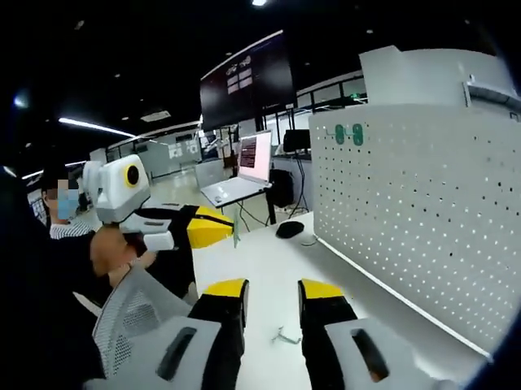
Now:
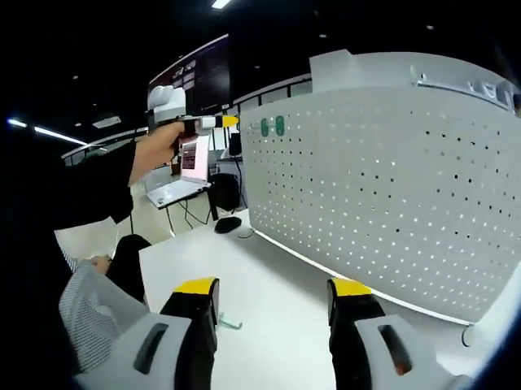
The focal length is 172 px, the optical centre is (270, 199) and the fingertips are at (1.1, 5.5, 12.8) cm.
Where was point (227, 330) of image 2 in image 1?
[284, 344]
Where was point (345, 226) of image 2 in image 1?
[404, 243]
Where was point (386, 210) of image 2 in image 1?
[443, 232]
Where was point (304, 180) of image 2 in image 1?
[370, 193]
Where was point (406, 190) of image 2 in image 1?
[463, 215]
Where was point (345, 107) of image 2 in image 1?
[412, 123]
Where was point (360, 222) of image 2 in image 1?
[418, 241]
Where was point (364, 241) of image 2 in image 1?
[418, 260]
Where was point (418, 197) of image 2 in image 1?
[472, 223]
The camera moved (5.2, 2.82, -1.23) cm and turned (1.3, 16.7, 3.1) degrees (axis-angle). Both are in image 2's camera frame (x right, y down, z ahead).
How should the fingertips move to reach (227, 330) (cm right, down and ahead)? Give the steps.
In image 1: (284, 344)
Lens distortion: too large to triangulate
Depth ≈ 22.7 cm
Right of the camera ≈ -7.5 cm
Down from the camera ≈ 22.8 cm
From the fingertips = (right, down, depth) - fingertips = (-7.5, 22.8, 22.7) - (1.1, 5.5, 12.8) = (-8.6, 17.3, 9.9) cm
Between the fingers? no
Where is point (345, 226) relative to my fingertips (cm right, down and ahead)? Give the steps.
In image 1: (404, 243)
Lens distortion: too large to triangulate
Depth ≈ 29.3 cm
Right of the camera ≈ 13.8 cm
Down from the camera ≈ 5.0 cm
From the fingertips = (right, down, depth) - fingertips = (13.8, 5.0, 29.3) - (1.1, 5.5, 12.8) = (12.7, -0.5, 16.5) cm
Between the fingers? no
